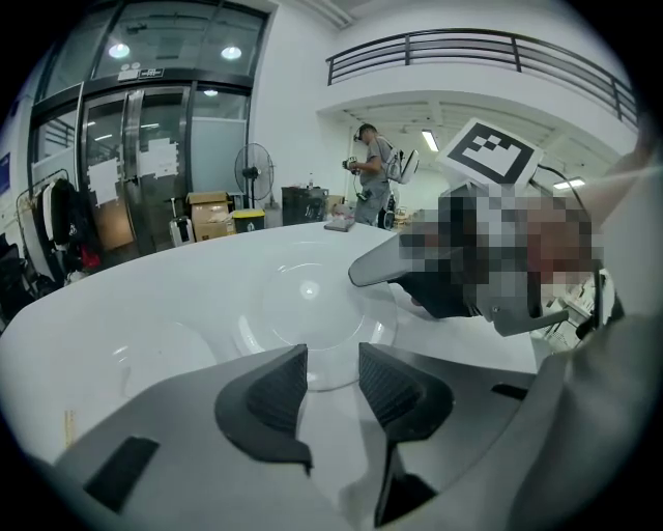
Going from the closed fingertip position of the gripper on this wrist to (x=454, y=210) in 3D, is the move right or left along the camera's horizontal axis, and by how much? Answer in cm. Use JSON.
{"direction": "right", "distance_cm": 8.4}

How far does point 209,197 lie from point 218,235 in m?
0.587

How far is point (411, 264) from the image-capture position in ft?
0.396

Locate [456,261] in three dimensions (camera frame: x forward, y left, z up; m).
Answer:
(0.105, -0.098, 0.006)

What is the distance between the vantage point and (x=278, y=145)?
2086 millimetres

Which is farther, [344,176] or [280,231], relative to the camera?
[344,176]

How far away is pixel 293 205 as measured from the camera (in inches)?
88.76

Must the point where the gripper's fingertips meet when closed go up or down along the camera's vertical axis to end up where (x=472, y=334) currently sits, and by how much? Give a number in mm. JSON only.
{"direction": "down", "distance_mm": 30}

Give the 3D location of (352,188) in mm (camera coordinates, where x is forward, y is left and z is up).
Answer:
(3764, -540, 2116)

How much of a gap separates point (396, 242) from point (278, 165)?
2.877 metres

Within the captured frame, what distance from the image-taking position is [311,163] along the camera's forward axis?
2637 mm

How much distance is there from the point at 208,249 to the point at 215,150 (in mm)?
2743

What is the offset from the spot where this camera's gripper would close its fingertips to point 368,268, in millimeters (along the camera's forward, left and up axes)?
(36, -27, 55)

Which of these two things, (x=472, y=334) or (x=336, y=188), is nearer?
(x=472, y=334)

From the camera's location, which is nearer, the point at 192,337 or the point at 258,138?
the point at 192,337

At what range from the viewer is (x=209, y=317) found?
0.143 m

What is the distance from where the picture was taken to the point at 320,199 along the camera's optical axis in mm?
2370

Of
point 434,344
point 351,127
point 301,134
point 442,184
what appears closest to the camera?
point 434,344

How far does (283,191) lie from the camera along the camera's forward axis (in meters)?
2.287

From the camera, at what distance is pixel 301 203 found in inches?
85.34

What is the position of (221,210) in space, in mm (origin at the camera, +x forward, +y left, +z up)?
(1770, 1485, 803)

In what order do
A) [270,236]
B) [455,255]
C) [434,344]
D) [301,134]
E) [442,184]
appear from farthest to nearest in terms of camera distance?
[442,184] > [301,134] > [270,236] > [434,344] > [455,255]

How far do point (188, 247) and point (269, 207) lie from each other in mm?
2442

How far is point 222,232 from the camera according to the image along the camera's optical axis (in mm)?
1626

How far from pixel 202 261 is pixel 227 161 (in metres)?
2.798

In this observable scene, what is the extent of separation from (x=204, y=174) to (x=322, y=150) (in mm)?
2184

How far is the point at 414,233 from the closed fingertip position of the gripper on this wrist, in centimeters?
10.2
